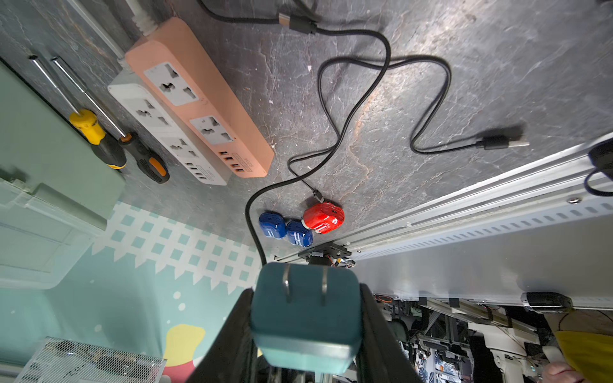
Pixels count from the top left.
What's the minimum gripper opening that fits around the pink power strip at (202, 99)?
(a) 0.034 meters (b) 0.056 meters
(b)
Find the distance between the pink power strip at (202, 99) and the camera.
(a) 0.111 meters (b) 0.185 meters
(b)
Roughly how far is the pink power strip at (202, 99) from the red shaver at (323, 217) in the actual scene?
(a) 0.025 meters (b) 0.051 meters (c) 0.225 meters (d) 0.108 meters
(c)
